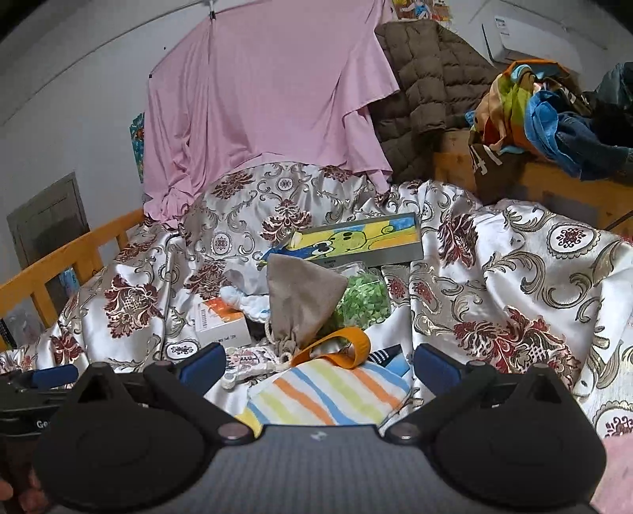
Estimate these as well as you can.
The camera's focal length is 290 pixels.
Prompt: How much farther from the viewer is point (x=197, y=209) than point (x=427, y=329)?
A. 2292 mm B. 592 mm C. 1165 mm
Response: B.

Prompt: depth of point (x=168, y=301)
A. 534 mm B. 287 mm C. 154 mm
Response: A.

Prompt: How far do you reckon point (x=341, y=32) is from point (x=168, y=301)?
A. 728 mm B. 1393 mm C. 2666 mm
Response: B.

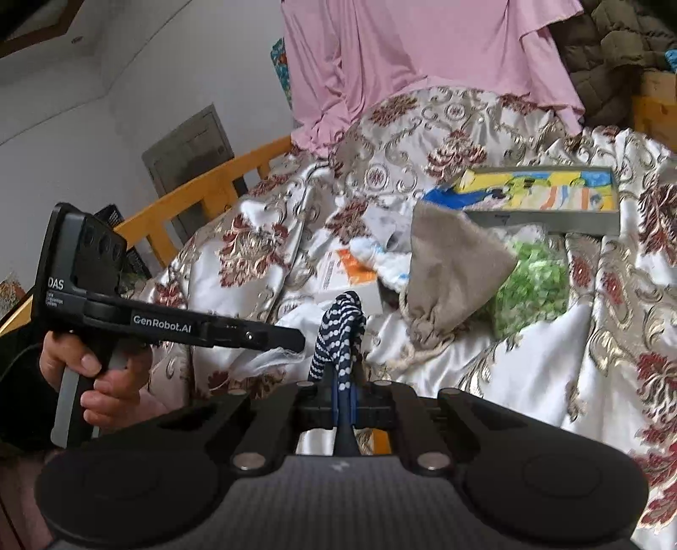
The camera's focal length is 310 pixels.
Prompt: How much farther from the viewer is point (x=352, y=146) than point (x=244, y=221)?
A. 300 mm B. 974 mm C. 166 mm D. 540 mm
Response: A.

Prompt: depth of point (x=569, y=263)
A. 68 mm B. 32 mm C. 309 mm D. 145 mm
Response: C.

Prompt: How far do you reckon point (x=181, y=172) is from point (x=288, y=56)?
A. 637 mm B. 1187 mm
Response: B.

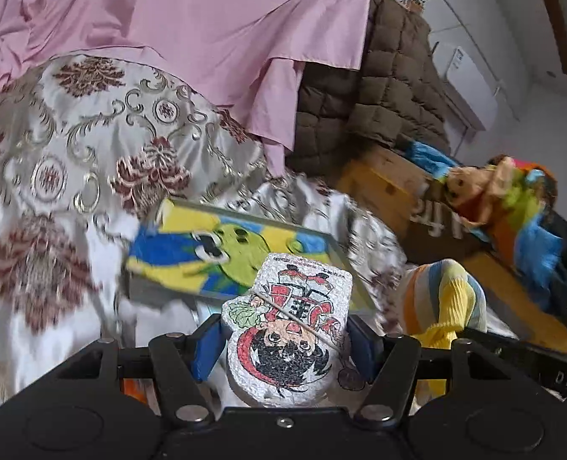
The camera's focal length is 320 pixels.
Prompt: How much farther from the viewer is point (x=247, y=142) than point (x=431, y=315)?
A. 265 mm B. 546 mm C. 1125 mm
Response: B.

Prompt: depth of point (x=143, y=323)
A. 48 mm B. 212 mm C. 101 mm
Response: B.

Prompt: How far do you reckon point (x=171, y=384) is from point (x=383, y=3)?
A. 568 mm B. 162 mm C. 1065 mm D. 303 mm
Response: C.

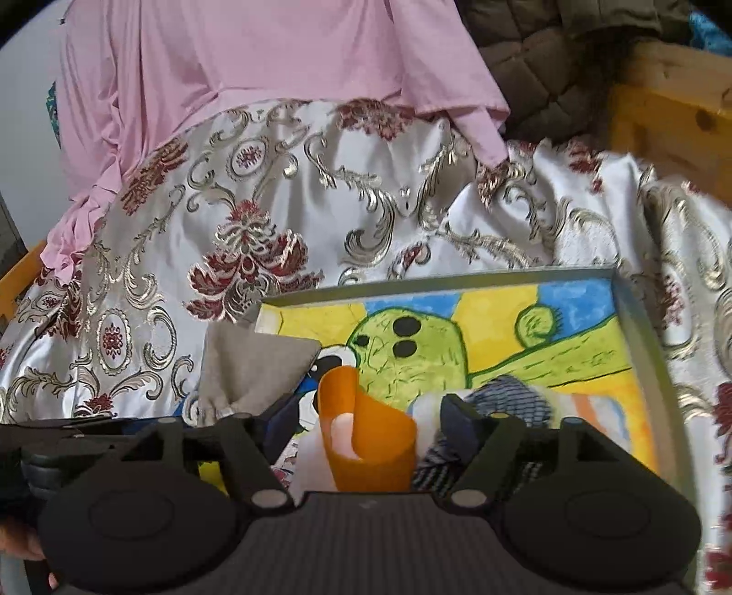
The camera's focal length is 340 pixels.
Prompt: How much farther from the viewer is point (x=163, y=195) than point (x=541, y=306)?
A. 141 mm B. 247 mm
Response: A.

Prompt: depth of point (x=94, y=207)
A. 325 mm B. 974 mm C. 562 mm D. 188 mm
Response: C.

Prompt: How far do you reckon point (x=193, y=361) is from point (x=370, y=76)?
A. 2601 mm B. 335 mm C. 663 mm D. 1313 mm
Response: C.

